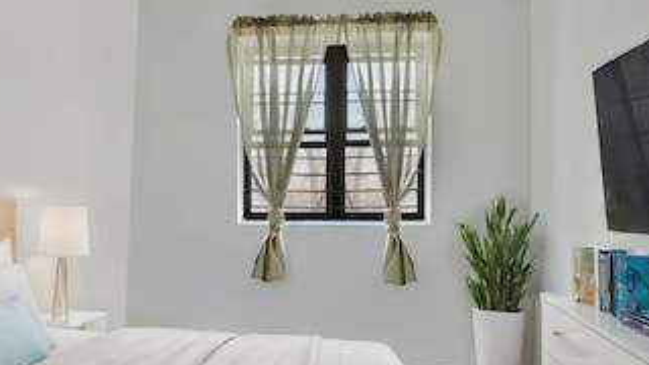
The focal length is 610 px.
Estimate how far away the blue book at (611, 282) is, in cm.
244.9
